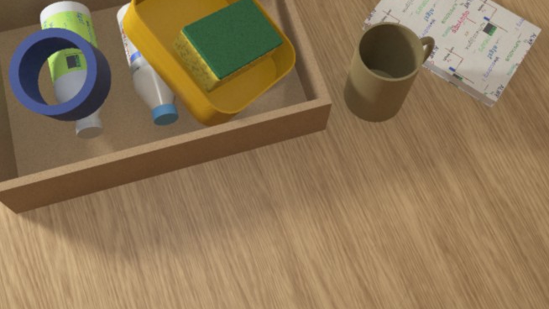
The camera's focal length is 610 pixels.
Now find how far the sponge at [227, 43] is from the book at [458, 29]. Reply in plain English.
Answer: Taking depth into account, the book at [458, 29] and the sponge at [227, 43] are 325 mm apart.
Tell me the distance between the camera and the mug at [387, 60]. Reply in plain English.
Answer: The distance between the lens and the mug at [387, 60] is 778 mm.
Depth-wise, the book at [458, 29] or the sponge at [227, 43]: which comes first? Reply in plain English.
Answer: Of the book at [458, 29] and the sponge at [227, 43], the camera is closer to the sponge.
